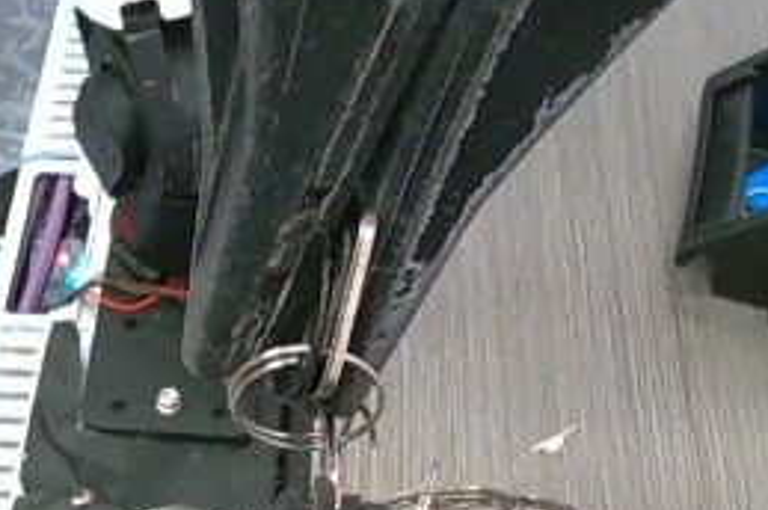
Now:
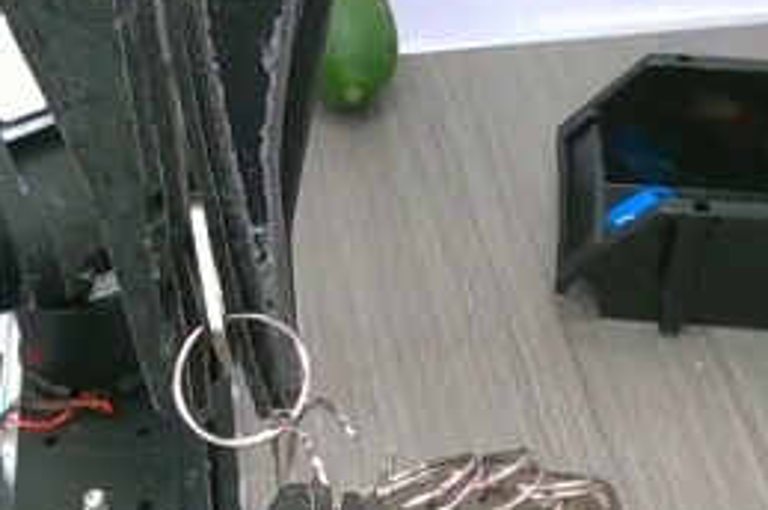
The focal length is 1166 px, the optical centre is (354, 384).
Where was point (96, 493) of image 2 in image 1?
[171, 391]
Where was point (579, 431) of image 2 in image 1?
[669, 414]
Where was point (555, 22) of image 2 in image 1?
out of view
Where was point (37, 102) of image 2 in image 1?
out of view
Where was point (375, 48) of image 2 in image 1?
out of view
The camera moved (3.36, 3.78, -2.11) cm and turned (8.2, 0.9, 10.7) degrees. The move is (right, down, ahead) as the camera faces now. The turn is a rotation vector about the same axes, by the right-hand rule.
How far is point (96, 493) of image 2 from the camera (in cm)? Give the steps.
Match in image 1: (171, 391)
Lens distortion: small
Without the rotation = (171, 391) rotated by (-8.2, -0.9, -10.7) degrees = (170, 595)
Shift in y = 595 − 493 = 102 px
Pixels from centre = 595 − 384 = 211 px
Depth = (focal length × move down − pixels from centre × move ahead) ÷ shift = (1166 × 3.78 − 211 × (-2.11)) ÷ 102 = (4407.48 − (-445.21)) ÷ 102 = 4852.69 ÷ 102 = 47.6 cm
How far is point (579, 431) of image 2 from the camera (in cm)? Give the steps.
Match in image 1: (669, 414)
Lens distortion: small
Without the rotation = (669, 414) rotated by (-8.2, -0.9, -10.7) degrees = (668, 523)
Shift in y = 523 − 431 = 92 px
Pixels from centre = 523 − 384 = 139 px
Depth = (focal length × move down − pixels from centre × move ahead) ÷ shift = (1166 × 3.78 − 139 × (-2.11)) ÷ 92 = (4407.48 − (-293.29)) ÷ 92 = 4700.77 ÷ 92 = 51.1 cm
